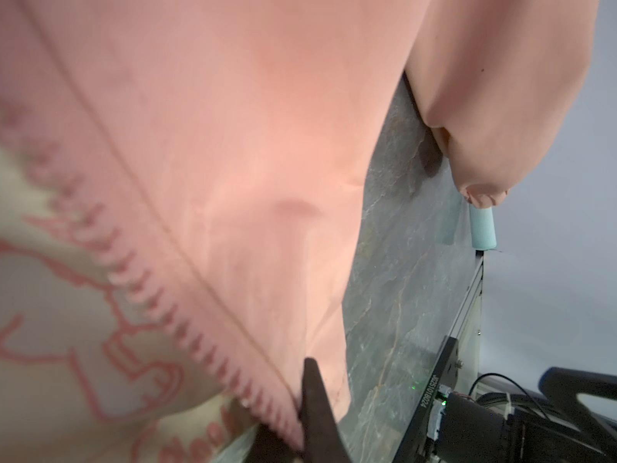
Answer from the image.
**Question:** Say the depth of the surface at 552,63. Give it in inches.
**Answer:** about 5.3in

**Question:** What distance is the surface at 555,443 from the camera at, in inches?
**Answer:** about 8.9in

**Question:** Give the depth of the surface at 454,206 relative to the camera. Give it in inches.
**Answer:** about 12.3in

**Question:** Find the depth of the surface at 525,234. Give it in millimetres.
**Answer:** about 457mm

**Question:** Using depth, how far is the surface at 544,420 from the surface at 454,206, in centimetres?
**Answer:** about 19.8cm

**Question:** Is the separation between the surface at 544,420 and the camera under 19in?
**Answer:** yes

